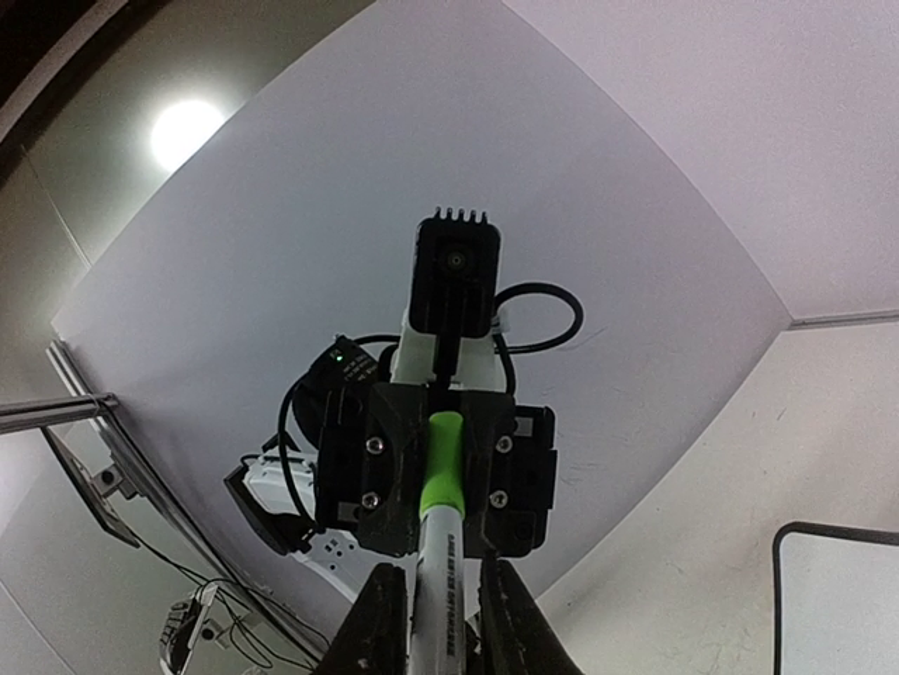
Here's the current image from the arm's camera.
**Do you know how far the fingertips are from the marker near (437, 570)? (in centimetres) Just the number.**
0.8

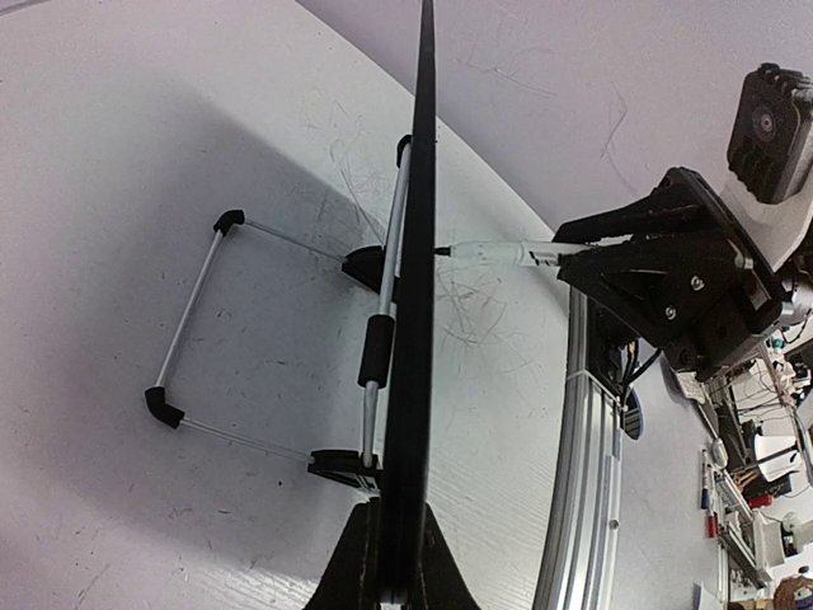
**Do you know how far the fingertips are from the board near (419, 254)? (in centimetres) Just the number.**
6.2

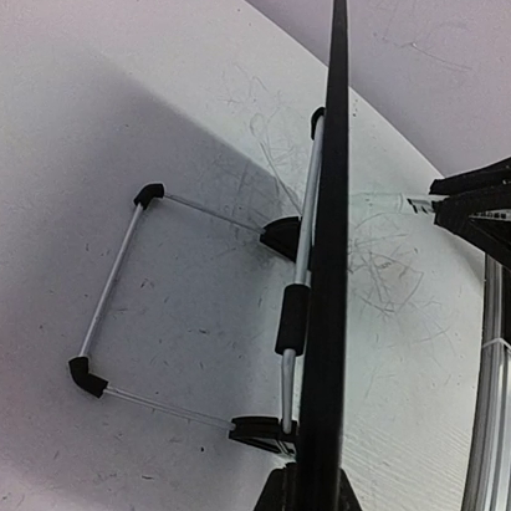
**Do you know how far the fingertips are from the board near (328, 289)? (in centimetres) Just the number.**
5.4

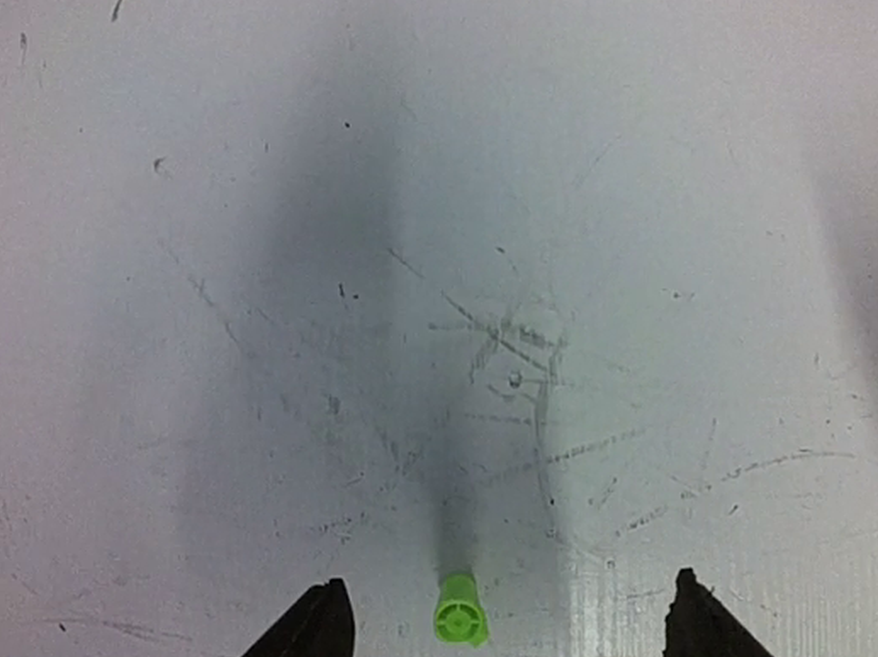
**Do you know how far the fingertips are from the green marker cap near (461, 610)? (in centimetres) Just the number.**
4.0

